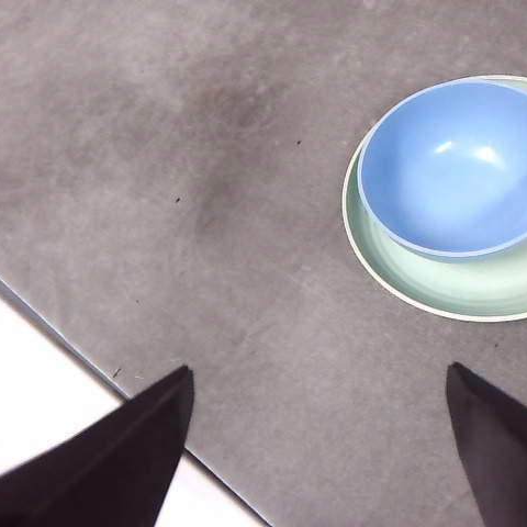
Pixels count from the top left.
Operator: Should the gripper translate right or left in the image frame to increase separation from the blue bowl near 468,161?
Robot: left
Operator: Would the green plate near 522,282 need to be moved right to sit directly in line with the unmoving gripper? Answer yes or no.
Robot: no
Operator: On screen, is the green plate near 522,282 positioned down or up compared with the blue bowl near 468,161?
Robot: down
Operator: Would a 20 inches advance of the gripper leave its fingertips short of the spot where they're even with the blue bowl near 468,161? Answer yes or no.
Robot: no
